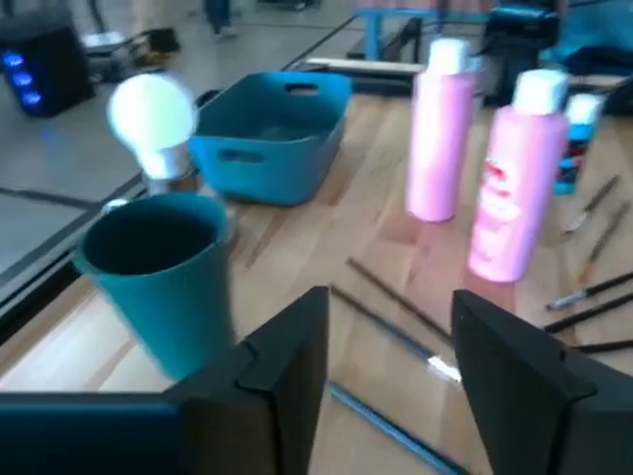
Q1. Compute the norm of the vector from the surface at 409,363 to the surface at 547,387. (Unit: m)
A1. 0.238m

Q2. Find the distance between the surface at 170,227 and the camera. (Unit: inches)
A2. 11.4in

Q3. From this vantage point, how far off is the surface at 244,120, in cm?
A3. 56.9cm

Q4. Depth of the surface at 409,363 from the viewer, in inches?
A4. 11.3in

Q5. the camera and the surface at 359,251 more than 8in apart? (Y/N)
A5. Y

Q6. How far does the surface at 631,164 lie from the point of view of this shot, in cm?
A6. 47.7cm

